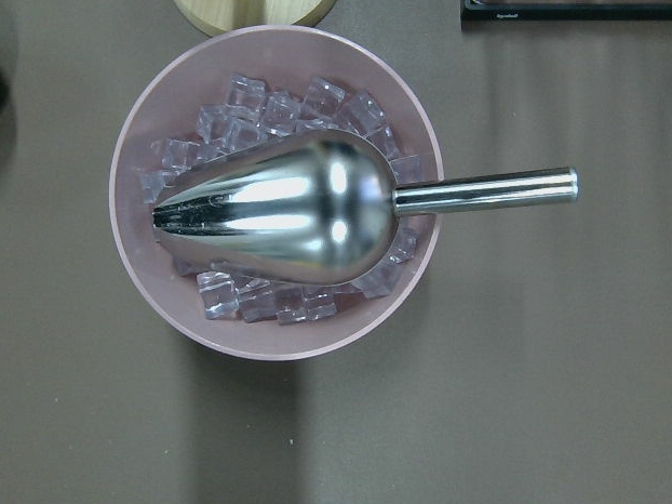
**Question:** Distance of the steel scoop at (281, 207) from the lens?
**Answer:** 28.4 centimetres

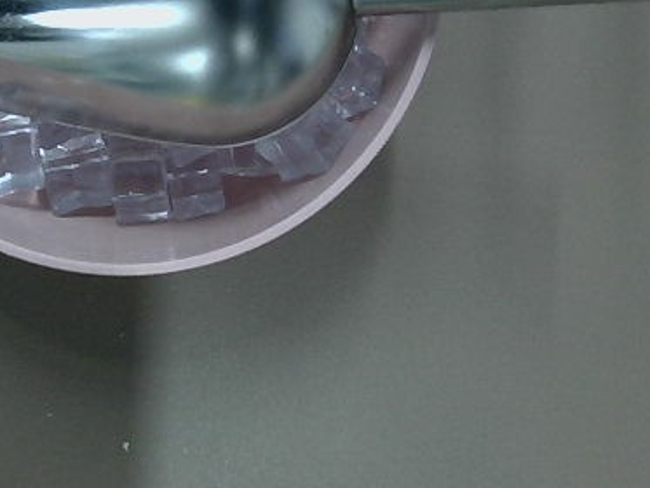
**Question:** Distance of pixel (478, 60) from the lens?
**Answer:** 34.8 centimetres

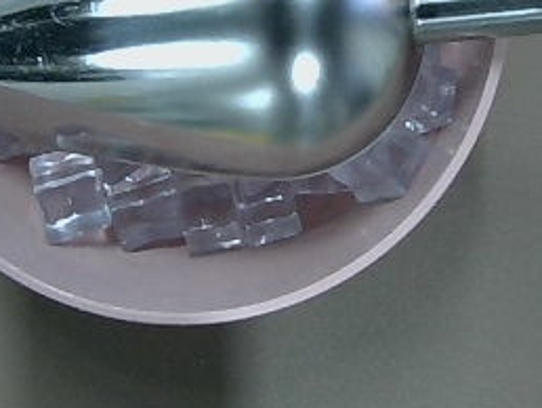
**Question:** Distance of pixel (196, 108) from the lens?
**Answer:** 28.9 centimetres

